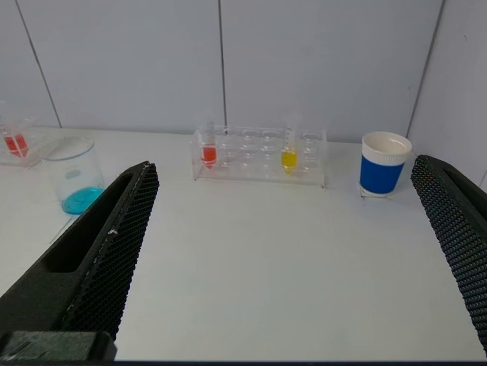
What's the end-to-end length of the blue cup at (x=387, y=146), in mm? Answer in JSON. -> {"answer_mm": 107}
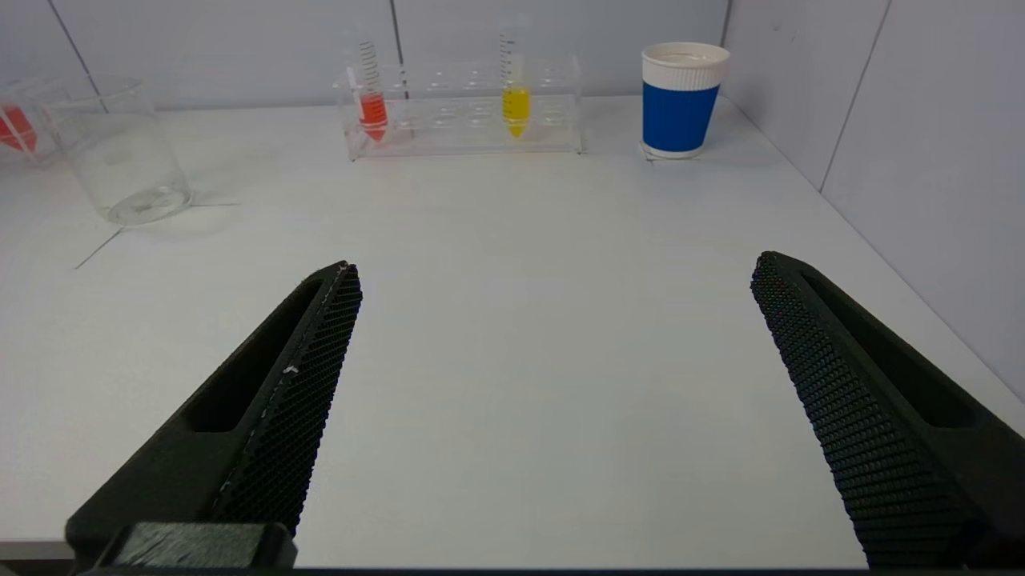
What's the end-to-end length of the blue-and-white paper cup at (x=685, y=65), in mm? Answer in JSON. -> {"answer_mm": 108}
